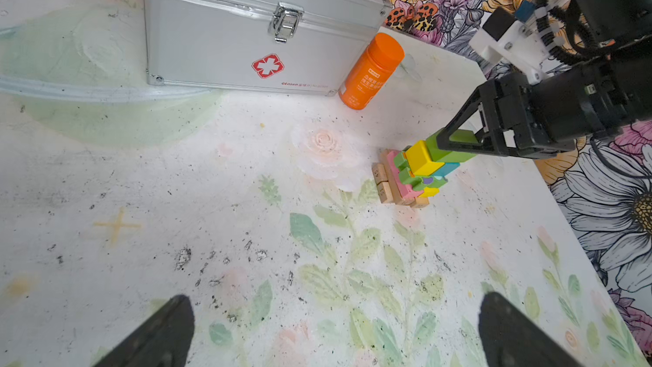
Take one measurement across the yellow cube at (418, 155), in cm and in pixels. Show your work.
Real span ~ 4.1 cm
Opposite edges: (411, 146), (432, 173)
Apparent span = sqrt((432 - 411)**2 + (173 - 146)**2) = 34 px
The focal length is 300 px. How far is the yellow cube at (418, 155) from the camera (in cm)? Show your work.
Distance = focal length * real span / apparent span = 300 * 4.1 / 34 = 36.2 cm
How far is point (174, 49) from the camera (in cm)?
30.4
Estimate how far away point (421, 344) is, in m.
0.328
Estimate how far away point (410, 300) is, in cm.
35.1
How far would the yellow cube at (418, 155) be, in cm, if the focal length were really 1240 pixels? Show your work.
Distance = focal length * real span / apparent span = 1240 * 4.1 / 34 = 149.5 cm
